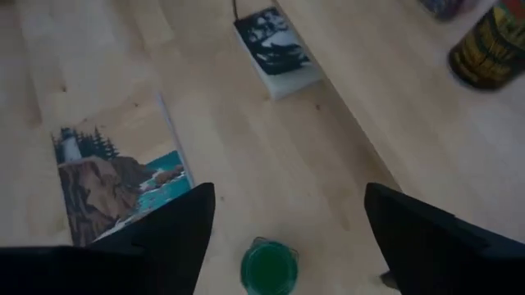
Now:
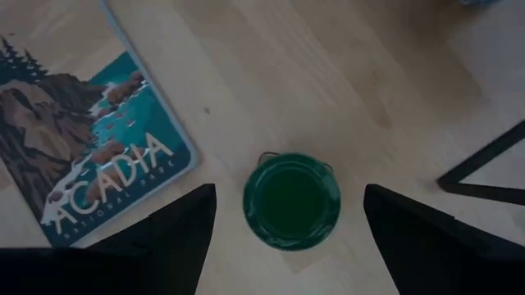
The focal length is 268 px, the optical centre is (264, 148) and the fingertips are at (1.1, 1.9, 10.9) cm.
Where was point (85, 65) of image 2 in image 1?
[146, 154]
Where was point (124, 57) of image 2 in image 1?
[173, 154]
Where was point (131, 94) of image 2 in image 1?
[172, 179]
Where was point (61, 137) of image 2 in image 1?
[114, 200]
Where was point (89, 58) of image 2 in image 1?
[150, 150]
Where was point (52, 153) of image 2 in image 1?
[104, 211]
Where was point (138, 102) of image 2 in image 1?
[176, 185]
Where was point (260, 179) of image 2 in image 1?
[252, 254]
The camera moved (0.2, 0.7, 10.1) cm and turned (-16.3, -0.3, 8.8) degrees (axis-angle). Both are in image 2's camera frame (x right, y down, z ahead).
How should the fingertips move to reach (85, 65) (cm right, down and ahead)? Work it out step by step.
Same point in image 1: (146, 154)
Lens distortion: small
Without the rotation = (146, 154) rotated by (16.3, 0.3, -8.8) degrees = (141, 95)
Parallax in x = 141 - 85 = 56 px
Pixels from centre = 141 - 264 = -123 px
Depth = (focal length * move right - pixels from centre * move ahead) / parallax = (268 * 0.2 - (-123) * 10.1) / 56 = (53.6 - (-1242.3)) / 56 = 1295.9 / 56 = 23.1 cm
Right of the camera: about -15.7 cm
Down from the camera: about -7.3 cm
Offset = (right, down, depth) - fingertips = (-15.7, -7.3, 23.1) - (1.1, 1.9, 10.9) = (-16.8, -9.2, 12.2) cm
Would closing now pinch that exact spot? no
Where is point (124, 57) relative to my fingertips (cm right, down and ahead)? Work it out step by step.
Same point in image 1: (173, 154)
Lens distortion: small
Without the rotation = (173, 154) rotated by (16.3, 0.3, -8.8) degrees = (168, 91)
Parallax in x = 168 - 124 = 44 px
Pixels from centre = 168 - 264 = -96 px
Depth = (focal length * move right - pixels from centre * move ahead) / parallax = (268 * 0.2 - (-96) * 10.1) / 44 = (53.6 - (-969.6)) / 44 = 1023.2 / 44 = 23.3 cm
Right of the camera: about -12.4 cm
Down from the camera: about -8.0 cm
Offset = (right, down, depth) - fingertips = (-12.4, -8.0, 23.3) - (1.1, 1.9, 10.9) = (-13.5, -9.9, 12.4) cm
Would closing now pinch that exact spot? no
